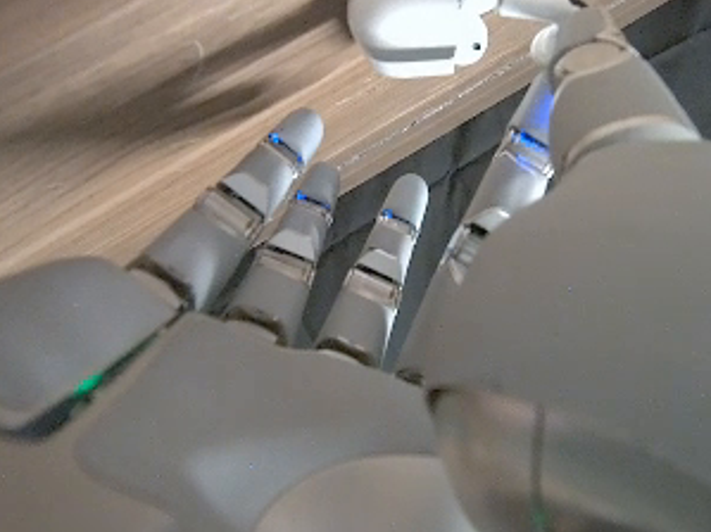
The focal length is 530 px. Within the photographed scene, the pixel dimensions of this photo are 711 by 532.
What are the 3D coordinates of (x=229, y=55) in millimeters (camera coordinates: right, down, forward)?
(-35, -55, 147)

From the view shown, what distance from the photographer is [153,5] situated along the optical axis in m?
0.11

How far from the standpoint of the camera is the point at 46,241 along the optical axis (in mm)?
213

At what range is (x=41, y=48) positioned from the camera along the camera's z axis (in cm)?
10.3

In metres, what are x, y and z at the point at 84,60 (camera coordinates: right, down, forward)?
(-0.058, -0.041, 0.114)

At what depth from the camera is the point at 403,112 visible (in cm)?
37.9

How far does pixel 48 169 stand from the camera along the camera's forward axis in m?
0.15

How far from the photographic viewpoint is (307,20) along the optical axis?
151mm

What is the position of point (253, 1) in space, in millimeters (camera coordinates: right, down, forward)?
(-24, -59, 126)

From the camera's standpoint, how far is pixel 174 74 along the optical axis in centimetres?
14.1

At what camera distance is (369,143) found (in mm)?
432

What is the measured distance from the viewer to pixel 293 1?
0.447ft
